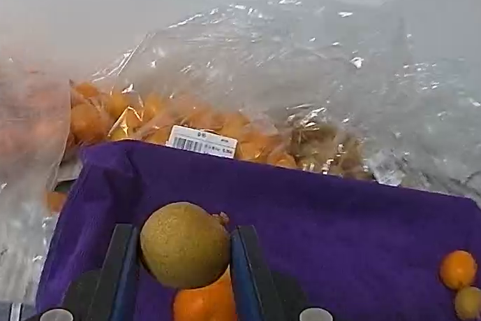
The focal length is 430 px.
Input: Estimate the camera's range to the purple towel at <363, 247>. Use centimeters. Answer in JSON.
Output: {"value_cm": 31.6}
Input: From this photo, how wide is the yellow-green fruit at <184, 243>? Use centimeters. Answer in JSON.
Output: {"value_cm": 2.4}
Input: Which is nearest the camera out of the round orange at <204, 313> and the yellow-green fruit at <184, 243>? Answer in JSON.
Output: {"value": "yellow-green fruit"}
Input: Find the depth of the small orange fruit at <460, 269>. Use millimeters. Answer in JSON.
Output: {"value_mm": 272}
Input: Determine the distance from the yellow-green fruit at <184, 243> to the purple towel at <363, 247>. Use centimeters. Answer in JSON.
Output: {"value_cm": 26.2}
